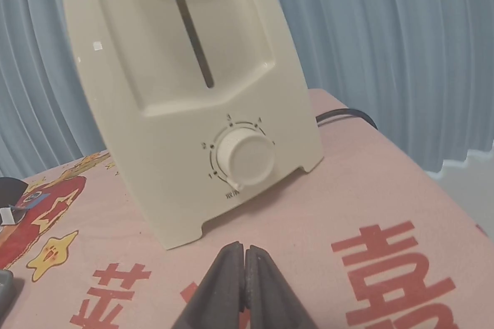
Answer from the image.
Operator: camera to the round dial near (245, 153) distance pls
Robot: 11.3 centimetres or so.
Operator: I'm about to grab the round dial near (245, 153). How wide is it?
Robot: Best guess: 3.3 centimetres.
